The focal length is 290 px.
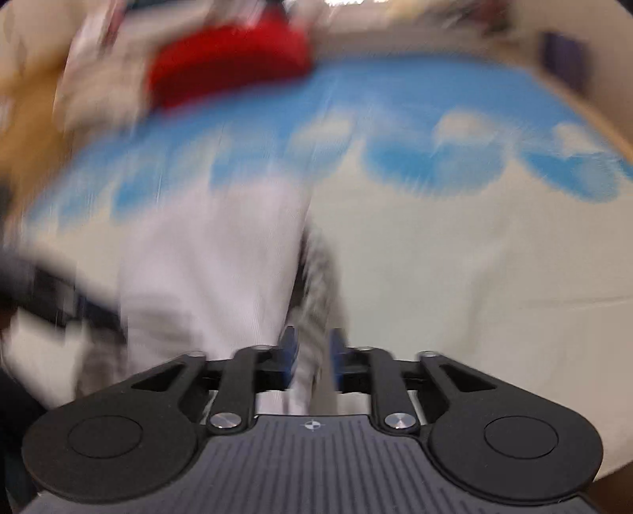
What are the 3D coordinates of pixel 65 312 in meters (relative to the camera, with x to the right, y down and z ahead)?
(-0.190, 0.035, 0.166)

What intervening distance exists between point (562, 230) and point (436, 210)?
0.191 metres

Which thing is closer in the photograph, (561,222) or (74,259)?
(561,222)

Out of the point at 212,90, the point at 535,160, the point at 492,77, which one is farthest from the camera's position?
the point at 212,90

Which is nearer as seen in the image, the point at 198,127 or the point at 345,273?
the point at 345,273

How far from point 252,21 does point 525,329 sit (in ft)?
3.560

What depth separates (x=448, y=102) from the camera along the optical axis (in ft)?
1.812

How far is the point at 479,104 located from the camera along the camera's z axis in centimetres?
53.2

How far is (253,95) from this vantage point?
0.810 meters

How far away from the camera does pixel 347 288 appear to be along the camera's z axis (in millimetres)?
318

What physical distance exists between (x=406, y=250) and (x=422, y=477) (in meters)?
0.311

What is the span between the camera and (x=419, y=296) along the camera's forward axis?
29.2 centimetres

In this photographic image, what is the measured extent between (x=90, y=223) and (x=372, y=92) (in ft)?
2.513

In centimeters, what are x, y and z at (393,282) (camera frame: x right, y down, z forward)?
(8.6, 1.7, 30.9)

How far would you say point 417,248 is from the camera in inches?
13.05

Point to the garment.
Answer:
(214, 269)

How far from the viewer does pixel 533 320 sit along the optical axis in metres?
0.242

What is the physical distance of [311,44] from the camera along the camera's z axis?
1046mm
